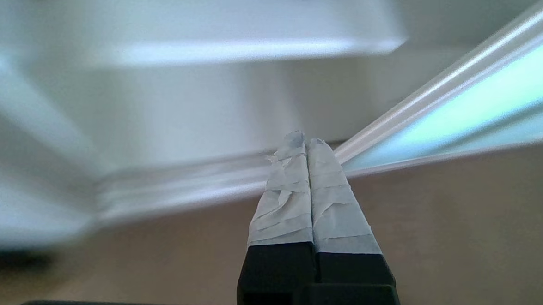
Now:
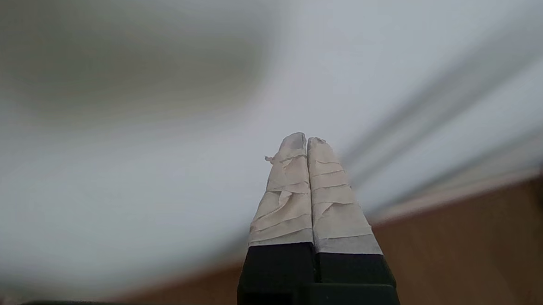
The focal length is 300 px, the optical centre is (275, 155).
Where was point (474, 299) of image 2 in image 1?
[528, 234]
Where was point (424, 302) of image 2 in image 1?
[474, 234]
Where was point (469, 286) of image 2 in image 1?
[524, 222]
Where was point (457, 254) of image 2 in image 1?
[516, 190]
